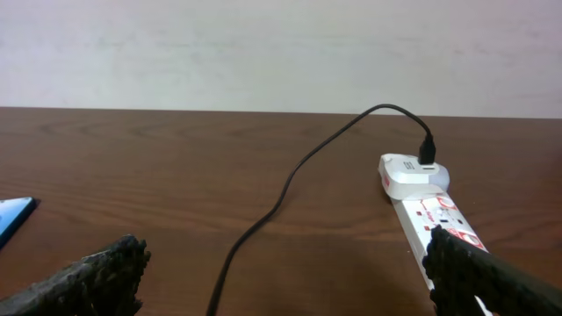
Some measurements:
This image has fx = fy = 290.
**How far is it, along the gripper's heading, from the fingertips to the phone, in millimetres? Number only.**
222

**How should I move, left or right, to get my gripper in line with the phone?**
left

